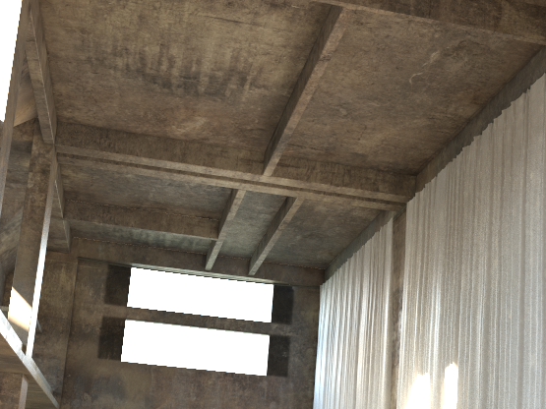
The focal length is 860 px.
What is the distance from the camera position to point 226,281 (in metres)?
57.4

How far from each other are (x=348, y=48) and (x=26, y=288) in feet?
27.0

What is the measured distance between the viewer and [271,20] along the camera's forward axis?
1466 cm

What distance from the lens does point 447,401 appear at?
52.0 feet

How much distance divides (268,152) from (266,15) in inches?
202

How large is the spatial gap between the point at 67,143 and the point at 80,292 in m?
9.56

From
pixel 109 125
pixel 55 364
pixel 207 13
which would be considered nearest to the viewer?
pixel 207 13

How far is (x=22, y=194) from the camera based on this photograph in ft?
73.7

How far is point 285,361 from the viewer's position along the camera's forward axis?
28107 millimetres

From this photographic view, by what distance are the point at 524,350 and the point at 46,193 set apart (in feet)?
35.0

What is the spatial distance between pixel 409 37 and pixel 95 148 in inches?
304

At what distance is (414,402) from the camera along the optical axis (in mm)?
17582

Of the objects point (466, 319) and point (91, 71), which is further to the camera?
point (91, 71)

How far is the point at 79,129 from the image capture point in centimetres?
1932

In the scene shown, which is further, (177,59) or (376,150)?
(376,150)

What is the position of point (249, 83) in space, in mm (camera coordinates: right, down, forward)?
(-434, -2247, 16798)

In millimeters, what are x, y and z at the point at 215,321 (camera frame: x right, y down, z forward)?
(-1871, 3802, 28120)

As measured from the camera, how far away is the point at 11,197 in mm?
22752

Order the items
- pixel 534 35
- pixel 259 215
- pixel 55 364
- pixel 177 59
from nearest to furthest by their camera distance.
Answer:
pixel 534 35 < pixel 177 59 < pixel 259 215 < pixel 55 364

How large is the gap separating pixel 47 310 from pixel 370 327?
10.8m

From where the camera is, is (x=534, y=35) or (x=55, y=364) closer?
(x=534, y=35)

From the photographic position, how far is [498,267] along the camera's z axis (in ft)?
47.4

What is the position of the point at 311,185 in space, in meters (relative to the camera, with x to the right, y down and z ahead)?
(0.88, -0.42, 20.07)
